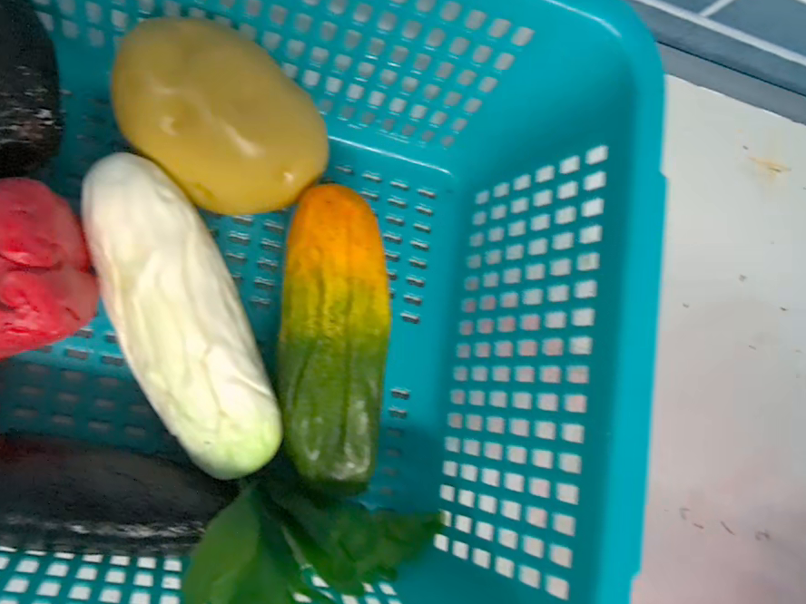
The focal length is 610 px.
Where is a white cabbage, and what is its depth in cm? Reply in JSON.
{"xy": [180, 315], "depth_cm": 24.0}
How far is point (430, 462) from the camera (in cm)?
30.0
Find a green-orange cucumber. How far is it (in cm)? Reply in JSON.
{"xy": [329, 334], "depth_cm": 25.4}
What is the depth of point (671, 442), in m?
0.348
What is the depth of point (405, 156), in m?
0.317
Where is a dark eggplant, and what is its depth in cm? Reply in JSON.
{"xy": [80, 495], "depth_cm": 23.2}
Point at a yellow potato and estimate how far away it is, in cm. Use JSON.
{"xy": [217, 113], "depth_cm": 23.6}
